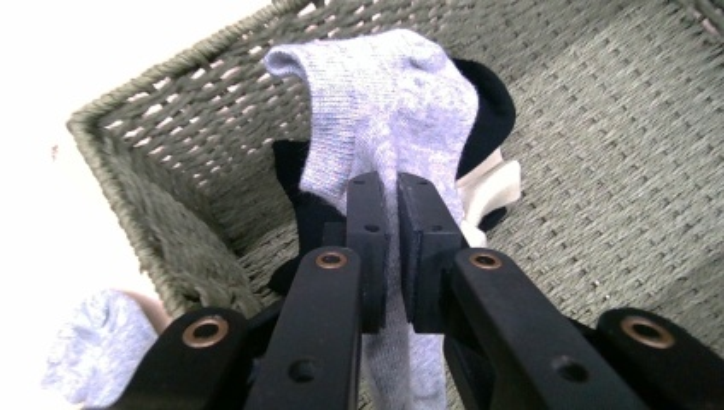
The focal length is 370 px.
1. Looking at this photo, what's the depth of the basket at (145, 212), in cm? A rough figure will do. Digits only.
14
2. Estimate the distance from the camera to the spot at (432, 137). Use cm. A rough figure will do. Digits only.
14
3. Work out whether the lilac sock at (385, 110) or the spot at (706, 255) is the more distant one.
spot at (706, 255)
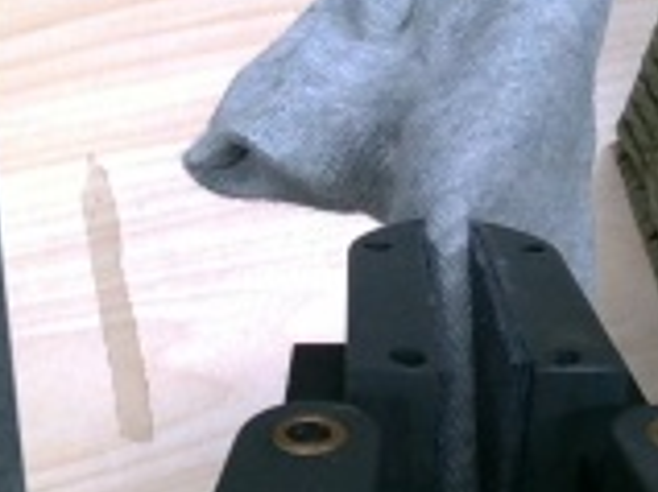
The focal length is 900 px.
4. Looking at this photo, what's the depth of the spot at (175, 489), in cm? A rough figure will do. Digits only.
24
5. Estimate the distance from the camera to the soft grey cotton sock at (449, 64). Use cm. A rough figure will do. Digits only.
13
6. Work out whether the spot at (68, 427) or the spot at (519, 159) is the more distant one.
spot at (68, 427)
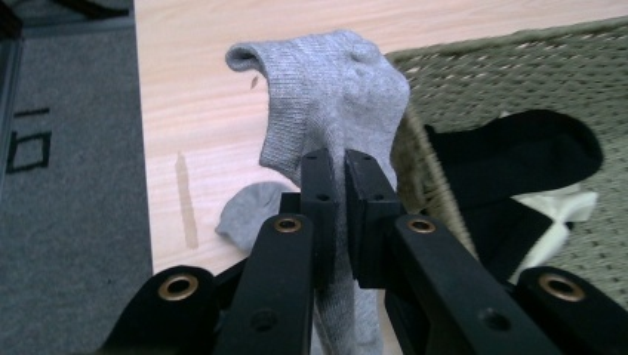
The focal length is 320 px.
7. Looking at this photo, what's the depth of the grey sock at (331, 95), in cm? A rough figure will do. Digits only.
12
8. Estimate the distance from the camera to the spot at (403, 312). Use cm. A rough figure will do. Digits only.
8
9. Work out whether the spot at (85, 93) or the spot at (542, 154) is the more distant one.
spot at (85, 93)
